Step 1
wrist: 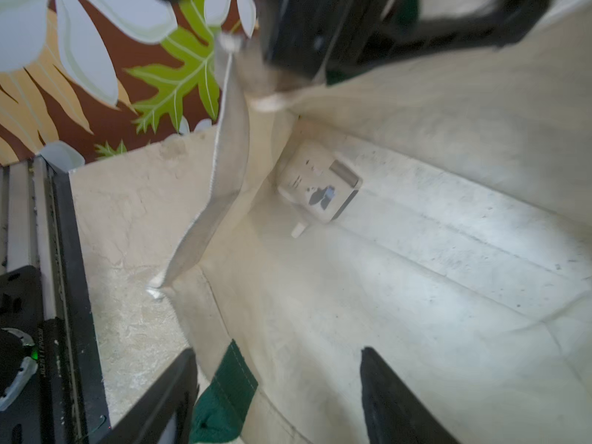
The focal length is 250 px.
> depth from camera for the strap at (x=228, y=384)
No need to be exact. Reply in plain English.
The camera is 0.15 metres from the strap at (x=228, y=384).
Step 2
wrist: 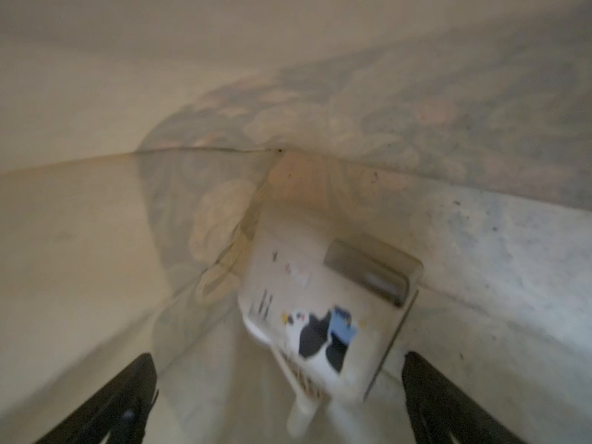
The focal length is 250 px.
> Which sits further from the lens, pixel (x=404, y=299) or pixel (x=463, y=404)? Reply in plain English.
My answer is pixel (x=404, y=299).
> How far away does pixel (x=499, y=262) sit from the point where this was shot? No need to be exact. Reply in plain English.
I'd say 0.11 metres.
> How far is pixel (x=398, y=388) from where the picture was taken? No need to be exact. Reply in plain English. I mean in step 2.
The camera is 0.13 metres from pixel (x=398, y=388).
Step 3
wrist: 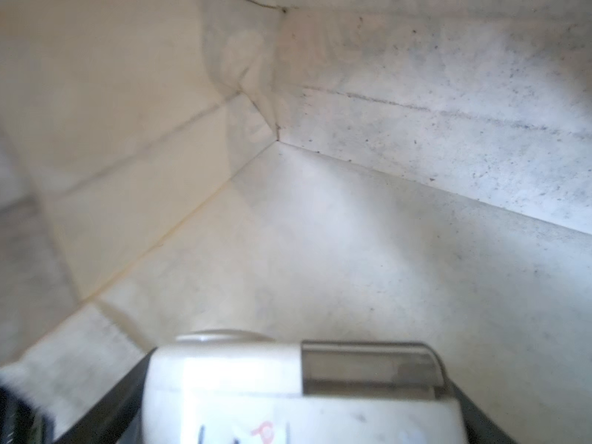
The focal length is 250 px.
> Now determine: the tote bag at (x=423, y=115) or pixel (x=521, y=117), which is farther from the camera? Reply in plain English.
The tote bag at (x=423, y=115) is further.
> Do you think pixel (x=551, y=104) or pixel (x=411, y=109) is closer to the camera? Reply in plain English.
Pixel (x=551, y=104) is the nearer one.
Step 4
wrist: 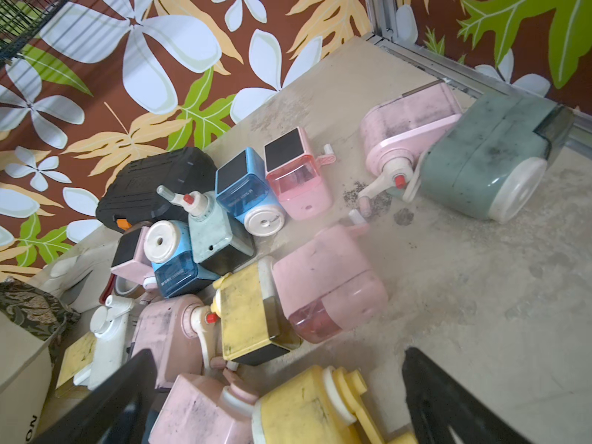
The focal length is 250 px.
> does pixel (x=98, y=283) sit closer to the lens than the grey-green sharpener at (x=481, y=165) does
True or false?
False
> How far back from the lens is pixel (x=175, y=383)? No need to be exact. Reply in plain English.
Approximately 0.21 metres.
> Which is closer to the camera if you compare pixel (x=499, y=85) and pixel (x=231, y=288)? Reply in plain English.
I'd say pixel (x=231, y=288).
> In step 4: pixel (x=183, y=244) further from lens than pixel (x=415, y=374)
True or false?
True
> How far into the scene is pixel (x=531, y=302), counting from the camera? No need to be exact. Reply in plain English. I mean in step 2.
Pixel (x=531, y=302) sits about 0.11 metres away.
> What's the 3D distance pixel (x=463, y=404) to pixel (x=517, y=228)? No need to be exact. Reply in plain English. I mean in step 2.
Straight line: 0.07 metres.
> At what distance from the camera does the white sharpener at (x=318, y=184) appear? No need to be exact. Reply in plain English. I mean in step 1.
The depth is 0.28 metres.
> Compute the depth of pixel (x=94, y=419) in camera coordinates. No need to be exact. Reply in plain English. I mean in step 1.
Pixel (x=94, y=419) sits about 0.19 metres away.
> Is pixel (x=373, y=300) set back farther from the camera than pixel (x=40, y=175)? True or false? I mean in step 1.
False
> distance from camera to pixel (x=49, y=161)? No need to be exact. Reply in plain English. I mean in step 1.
That's 0.37 metres.
